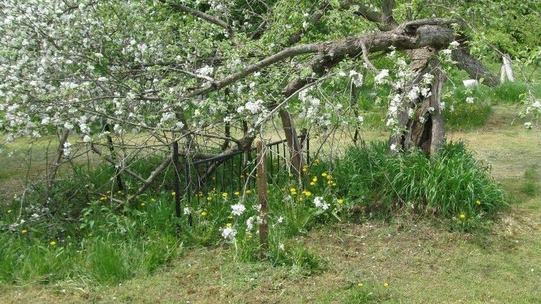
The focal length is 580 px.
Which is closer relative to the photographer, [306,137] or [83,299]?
[83,299]

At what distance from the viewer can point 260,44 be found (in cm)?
577

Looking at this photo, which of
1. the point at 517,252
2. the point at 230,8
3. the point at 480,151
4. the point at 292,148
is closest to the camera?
the point at 517,252

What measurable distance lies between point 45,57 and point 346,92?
9.34ft

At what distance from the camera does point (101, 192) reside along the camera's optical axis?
6.14 m

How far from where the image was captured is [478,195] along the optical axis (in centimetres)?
550

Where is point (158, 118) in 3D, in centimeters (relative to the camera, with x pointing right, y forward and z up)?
(-109, 564, 32)

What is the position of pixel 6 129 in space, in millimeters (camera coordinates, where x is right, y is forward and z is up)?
(-2435, 5355, 204)

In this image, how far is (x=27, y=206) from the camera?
5.64 m

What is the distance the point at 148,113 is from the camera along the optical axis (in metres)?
5.36

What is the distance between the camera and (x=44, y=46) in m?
5.38

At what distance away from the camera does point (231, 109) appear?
5418mm

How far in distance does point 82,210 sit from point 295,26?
9.70ft

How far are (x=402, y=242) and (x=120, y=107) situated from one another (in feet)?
9.11

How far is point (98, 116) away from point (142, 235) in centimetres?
113

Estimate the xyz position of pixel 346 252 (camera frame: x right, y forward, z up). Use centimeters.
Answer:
(65, 493, -85)

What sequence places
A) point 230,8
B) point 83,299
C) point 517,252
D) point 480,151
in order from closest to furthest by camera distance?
point 83,299 → point 517,252 → point 230,8 → point 480,151

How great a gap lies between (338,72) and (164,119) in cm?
159

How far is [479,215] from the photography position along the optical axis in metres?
5.38

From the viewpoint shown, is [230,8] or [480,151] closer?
[230,8]

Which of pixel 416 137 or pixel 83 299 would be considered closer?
pixel 83 299

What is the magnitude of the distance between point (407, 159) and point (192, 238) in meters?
2.25

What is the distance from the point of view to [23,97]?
4980mm
